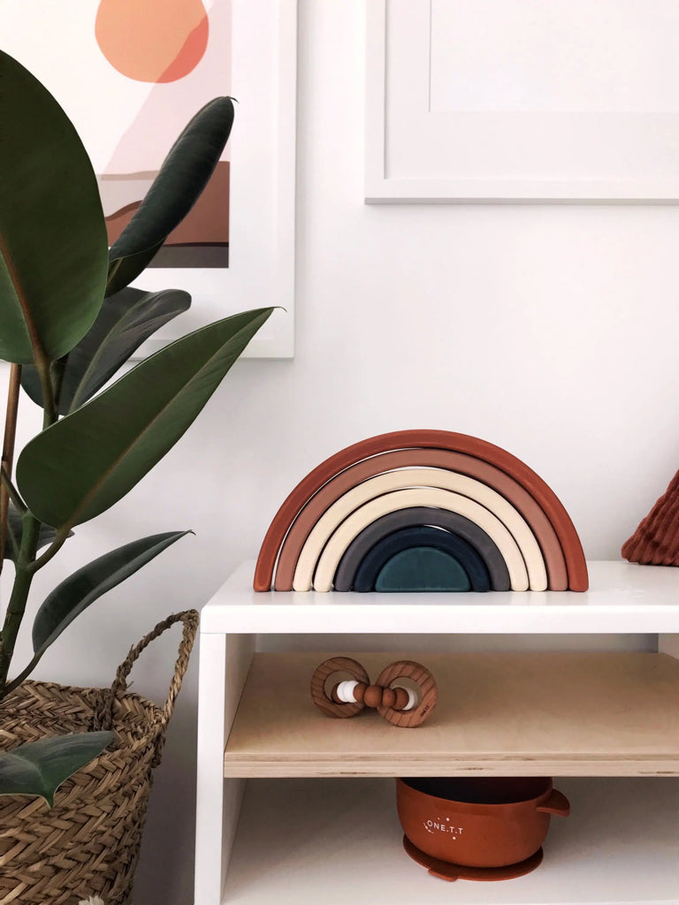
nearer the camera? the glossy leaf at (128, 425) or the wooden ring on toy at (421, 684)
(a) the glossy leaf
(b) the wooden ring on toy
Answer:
(a) the glossy leaf
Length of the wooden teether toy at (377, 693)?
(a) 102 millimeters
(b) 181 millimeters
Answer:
(a) 102 millimeters
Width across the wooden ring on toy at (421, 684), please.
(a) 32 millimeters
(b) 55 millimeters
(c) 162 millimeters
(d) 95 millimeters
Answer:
(b) 55 millimeters
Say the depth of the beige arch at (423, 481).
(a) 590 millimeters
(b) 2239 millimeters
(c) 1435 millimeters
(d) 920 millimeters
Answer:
(d) 920 millimeters
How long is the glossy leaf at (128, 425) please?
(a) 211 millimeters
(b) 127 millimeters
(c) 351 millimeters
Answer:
(a) 211 millimeters
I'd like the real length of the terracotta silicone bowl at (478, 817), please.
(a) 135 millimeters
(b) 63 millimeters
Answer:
(a) 135 millimeters
